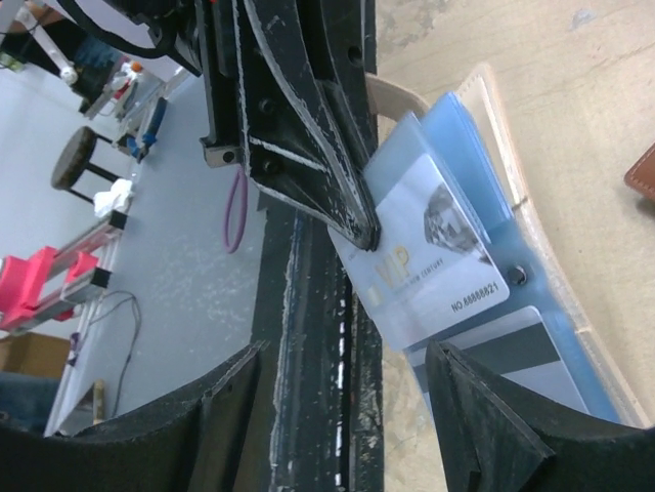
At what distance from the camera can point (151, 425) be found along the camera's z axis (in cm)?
7.2

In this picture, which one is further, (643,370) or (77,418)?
(77,418)

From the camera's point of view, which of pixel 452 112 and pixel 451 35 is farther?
pixel 451 35

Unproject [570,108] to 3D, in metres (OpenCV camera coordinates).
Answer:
(0.158, -0.089, 0.278)

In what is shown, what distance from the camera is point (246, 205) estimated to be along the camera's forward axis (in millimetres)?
514

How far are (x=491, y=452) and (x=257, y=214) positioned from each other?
433 mm

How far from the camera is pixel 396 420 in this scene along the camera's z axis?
0.934ft

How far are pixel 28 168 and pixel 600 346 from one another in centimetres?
302.0

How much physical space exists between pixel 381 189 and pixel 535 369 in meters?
0.084

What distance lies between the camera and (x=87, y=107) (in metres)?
1.631

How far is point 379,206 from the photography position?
0.175 metres

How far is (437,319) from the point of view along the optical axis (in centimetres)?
16.4

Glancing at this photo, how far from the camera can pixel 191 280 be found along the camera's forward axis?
54.0 centimetres

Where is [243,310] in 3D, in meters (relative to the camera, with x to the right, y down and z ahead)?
(-0.082, 0.063, 0.440)

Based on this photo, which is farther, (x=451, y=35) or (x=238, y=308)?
(x=238, y=308)

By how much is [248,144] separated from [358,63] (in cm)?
6.3

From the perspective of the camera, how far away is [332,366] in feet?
1.108

